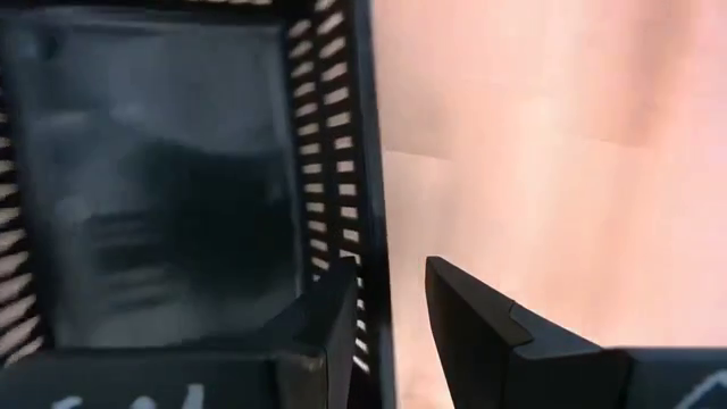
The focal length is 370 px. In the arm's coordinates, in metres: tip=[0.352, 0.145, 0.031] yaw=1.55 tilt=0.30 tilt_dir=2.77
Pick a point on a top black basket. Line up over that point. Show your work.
Top black basket: at (193, 186)
Where the gripper would land: (396, 269)
Offset right in the image: about -0.069 m
Offset up in the image: about 0.024 m
Image right, in the arm's axes = (cos(yaw), sin(yaw)) = (cos(1.55), sin(1.55)) = (0.021, 1.000)
Image up, in the arm's axes = (-sin(yaw), cos(yaw)) = (-1.000, 0.021)
Move = offset right * image right + offset up * image up = -0.069 * (0.021, 1.000) + 0.024 * (-1.000, 0.021) = (-0.025, -0.068) m
New position = tip + move = (0.352, 0.145) + (-0.025, -0.068) = (0.327, 0.077) m
Length of the move = sqrt((-0.025)^2 + (-0.068)^2) = 0.072 m
Lined up to begin with (within 0.02 m)? 0.072 >= 0.02, so no
